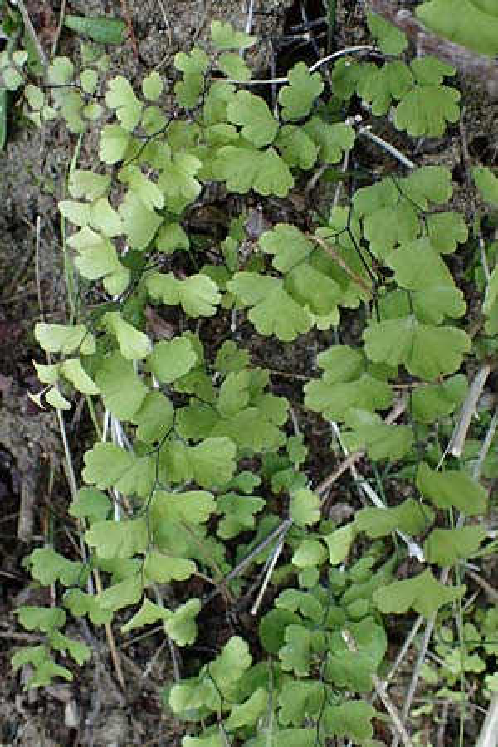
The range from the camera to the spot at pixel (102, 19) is 29.0 centimeters.
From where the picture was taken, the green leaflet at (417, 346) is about 23.2 centimeters away.
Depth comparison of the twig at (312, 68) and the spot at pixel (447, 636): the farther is the spot at pixel (447, 636).
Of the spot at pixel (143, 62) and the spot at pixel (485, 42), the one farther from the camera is the spot at pixel (143, 62).
